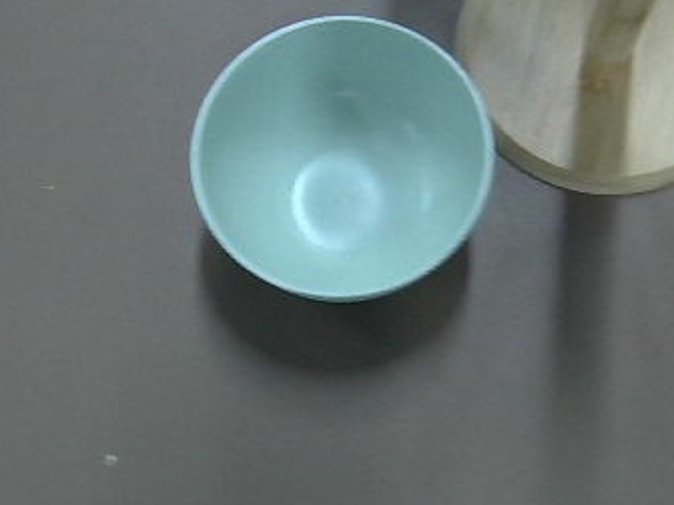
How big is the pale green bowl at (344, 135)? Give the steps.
Physical size ≈ 13.4 cm
Edge pixels: (191, 158), (492, 158)
Size in the image = 492 - 191 = 301 px
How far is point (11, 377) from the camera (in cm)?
46.7
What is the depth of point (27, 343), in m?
0.469
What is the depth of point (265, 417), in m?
0.451
